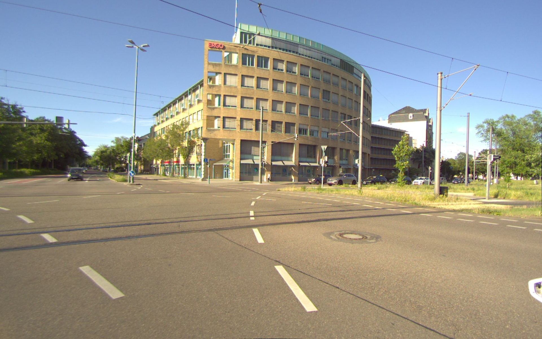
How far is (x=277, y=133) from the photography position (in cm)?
4923

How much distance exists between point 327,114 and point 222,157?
2264 cm

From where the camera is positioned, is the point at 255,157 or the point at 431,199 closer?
the point at 431,199

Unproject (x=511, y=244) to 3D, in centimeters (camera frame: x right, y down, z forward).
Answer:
(506, 149, 591)

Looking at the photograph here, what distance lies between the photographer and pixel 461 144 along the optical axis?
43390mm

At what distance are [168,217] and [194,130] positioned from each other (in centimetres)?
4749

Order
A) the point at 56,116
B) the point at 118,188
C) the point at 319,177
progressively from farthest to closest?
the point at 319,177, the point at 56,116, the point at 118,188

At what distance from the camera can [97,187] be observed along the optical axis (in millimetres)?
20020

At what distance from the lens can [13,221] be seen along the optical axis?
22.6ft

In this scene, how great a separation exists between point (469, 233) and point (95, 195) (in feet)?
50.8

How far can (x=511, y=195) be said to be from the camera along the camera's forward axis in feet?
66.8

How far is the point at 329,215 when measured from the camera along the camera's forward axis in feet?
31.1

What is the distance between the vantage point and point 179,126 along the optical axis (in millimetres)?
54324

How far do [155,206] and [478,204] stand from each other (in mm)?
14852

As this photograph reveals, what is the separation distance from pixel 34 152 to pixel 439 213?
73066 mm

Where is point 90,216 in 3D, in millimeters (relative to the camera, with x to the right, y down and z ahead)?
(-5097, 1198, 7772)

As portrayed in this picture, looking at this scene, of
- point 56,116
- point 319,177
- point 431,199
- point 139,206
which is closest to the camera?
point 139,206

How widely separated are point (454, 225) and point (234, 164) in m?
40.6

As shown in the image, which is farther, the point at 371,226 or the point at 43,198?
the point at 43,198

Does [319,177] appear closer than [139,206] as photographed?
No

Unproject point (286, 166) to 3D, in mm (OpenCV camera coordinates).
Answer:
(2469, -864, 51038)

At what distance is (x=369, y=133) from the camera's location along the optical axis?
3052 inches

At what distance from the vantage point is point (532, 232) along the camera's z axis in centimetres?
733
